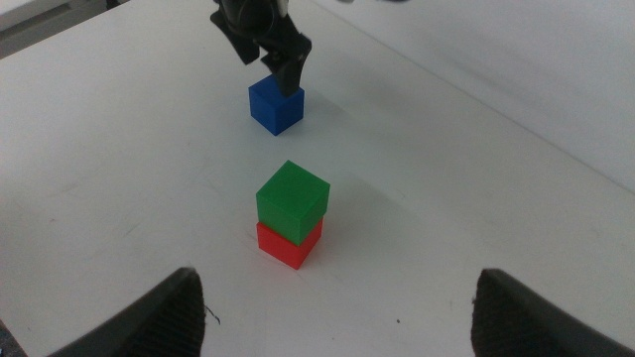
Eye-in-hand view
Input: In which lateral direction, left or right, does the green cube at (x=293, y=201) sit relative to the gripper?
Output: I'd say left.
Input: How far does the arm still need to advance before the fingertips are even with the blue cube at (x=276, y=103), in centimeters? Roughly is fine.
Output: Looks like 44 cm.
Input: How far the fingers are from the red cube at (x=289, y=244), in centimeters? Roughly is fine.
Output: 33 cm away.
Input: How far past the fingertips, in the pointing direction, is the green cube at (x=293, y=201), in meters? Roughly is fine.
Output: I'd say 0.27 m.
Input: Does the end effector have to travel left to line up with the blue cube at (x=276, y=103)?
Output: Yes.
